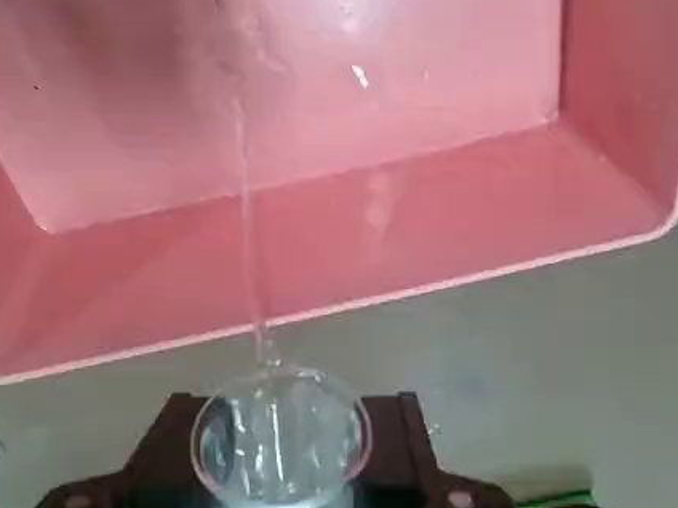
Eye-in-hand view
Please tell me the depth of the surface at 371,237 as seen from the camera. Give it in millimetres. Roughly is fine. Leave out the unit.
Answer:
305
Next: the surface at 622,83 or the surface at 387,160, which is closer to the camera?
Answer:
surface at 622,83
i need the depth for the waste liquid container at 296,123
Give it in millimetres. Roughly is fine. Leave out the unit.
Answer:
325
What distance separates the surface at 427,96 from the camera? Give it in millimetres. Roughly is fine. Leave out the unit.
Answer:
326
Checking: how far is the surface at 496,157 from my camera right now? Give it in millimetres. Roughly is fine. Leave out the unit.
Answer:
335
